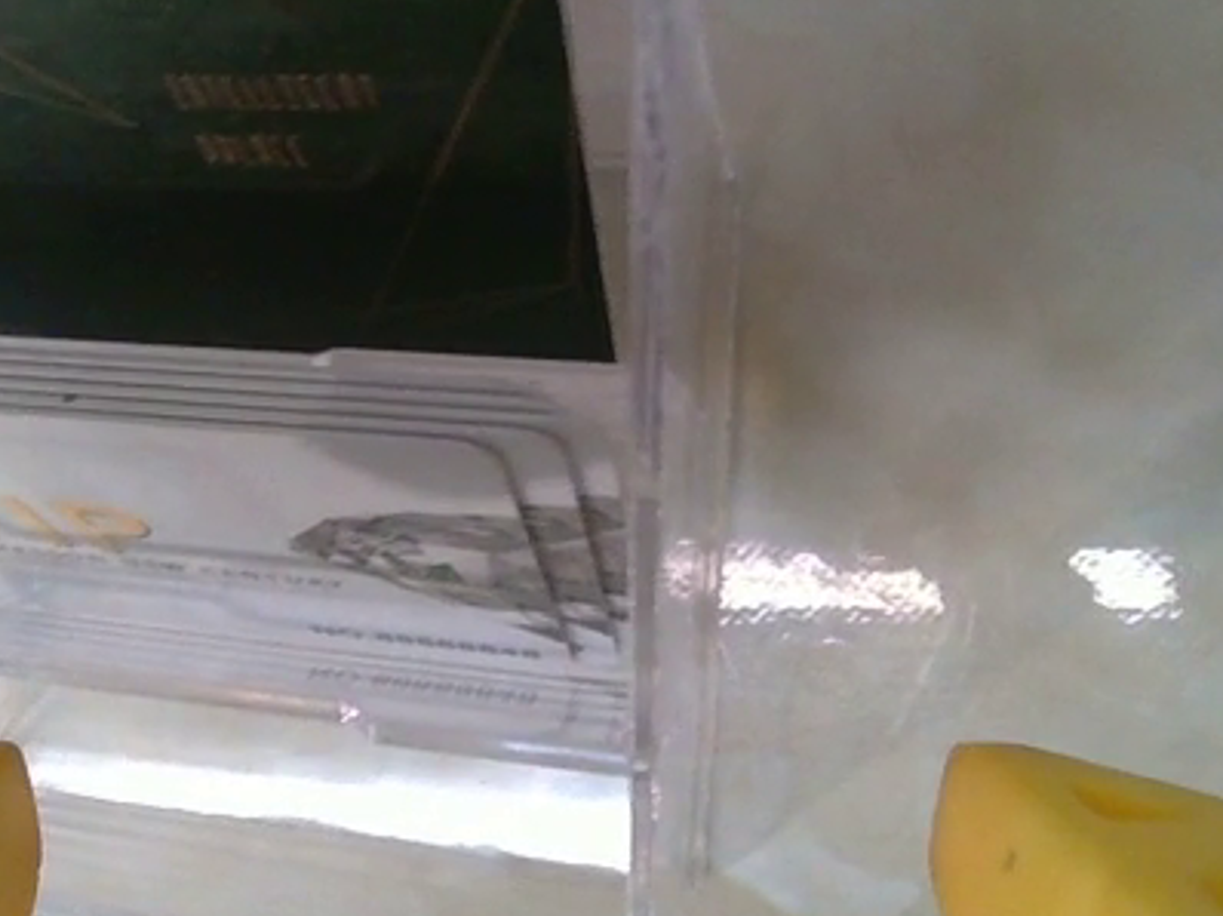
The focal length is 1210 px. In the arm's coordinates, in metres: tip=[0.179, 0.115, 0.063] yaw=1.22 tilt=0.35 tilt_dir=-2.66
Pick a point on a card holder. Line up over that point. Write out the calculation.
Card holder: pixel (677, 213)
Going straight down, the gripper lands at: (604, 546)
Error right in the image ≈ 0.008 m
Error up in the image ≈ 0.040 m
Image right, in the arm's axes = (cos(yaw), sin(yaw)) = (cos(1.22), sin(1.22)) = (0.344, 0.939)
Image up, in the arm's axes = (-sin(yaw), cos(yaw)) = (-0.939, 0.344)
Move = error right * image right + error up * image up = 0.008 * (0.344, 0.939) + 0.040 * (-0.939, 0.344) = (-0.035, 0.021) m
New position = tip + move = (0.179, 0.115) + (-0.035, 0.021) = (0.144, 0.136) m
Distance to move = sqrt((-0.035)^2 + 0.021^2) = 0.041 m
Lined up already (within 0.02 m)? 0.041 >= 0.02, so no
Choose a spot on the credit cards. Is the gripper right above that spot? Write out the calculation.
Credit cards: pixel (112, 121)
Going straight down, the gripper lands at: (604, 546)
Error right in the image ≈ -0.026 m
Error up in the image ≈ 0.051 m
Image right, in the arm's axes = (cos(yaw), sin(yaw)) = (cos(1.22), sin(1.22)) = (0.344, 0.939)
Image up, in the arm's axes = (-sin(yaw), cos(yaw)) = (-0.939, 0.344)
Move = error right * image right + error up * image up = -0.026 * (0.344, 0.939) + 0.051 * (-0.939, 0.344) = (-0.057, -0.007) m
New position = tip + move = (0.179, 0.115) + (-0.057, -0.007) = (0.122, 0.108) m
Distance to move = sqrt((-0.057)^2 + (-0.007)^2) = 0.057 m
Lined up (within 0.02 m)? 0.057 >= 0.02, so no
